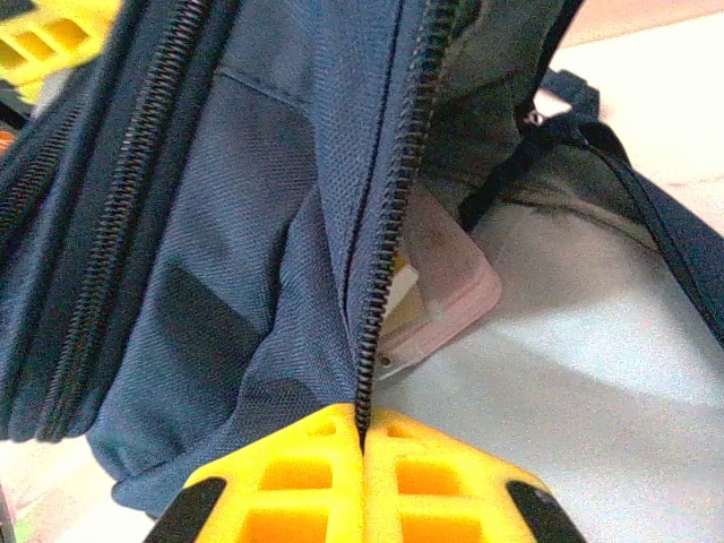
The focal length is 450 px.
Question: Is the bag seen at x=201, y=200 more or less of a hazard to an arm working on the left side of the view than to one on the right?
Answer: more

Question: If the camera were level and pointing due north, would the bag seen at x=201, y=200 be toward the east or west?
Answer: west

